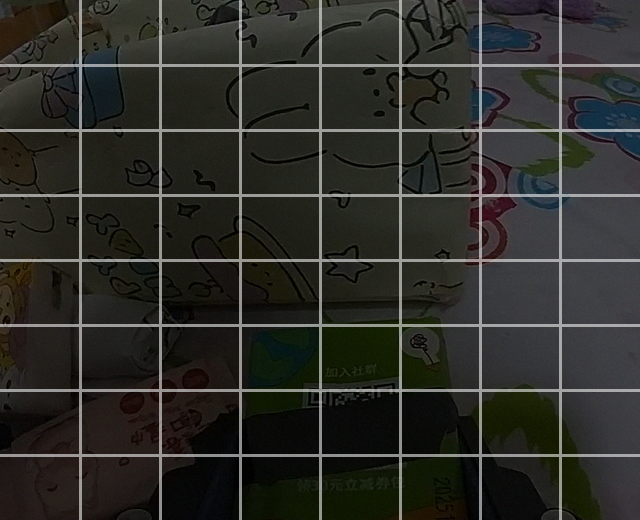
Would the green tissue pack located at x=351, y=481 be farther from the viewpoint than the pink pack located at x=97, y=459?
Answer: no
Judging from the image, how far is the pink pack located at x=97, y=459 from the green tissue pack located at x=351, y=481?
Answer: 8.3 centimeters
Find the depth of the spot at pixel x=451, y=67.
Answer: 10.1 centimeters
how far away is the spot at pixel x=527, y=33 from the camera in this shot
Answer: 36.6 centimeters
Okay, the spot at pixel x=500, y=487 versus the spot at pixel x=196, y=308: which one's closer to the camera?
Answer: the spot at pixel x=500, y=487
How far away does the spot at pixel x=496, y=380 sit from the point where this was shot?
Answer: 13.3 centimeters
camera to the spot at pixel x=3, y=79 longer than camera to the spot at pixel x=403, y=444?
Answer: yes
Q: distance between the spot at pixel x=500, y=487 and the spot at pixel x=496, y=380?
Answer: 5.6 centimeters
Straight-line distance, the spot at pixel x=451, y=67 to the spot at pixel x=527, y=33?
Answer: 34.4 centimeters
